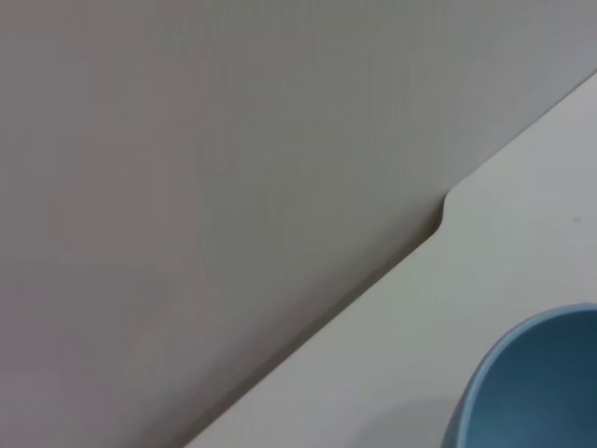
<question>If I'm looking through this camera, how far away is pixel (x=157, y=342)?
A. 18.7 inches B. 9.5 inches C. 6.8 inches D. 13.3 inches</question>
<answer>D</answer>
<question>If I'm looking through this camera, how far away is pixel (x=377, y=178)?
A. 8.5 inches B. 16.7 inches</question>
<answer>B</answer>
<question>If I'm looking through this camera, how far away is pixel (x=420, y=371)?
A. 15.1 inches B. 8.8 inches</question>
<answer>A</answer>
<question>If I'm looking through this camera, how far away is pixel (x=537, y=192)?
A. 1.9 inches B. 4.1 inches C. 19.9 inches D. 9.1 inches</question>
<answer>C</answer>
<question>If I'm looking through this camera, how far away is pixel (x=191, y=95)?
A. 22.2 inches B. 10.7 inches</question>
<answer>B</answer>
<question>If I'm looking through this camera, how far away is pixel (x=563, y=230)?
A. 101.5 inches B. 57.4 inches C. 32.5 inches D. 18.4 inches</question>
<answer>D</answer>
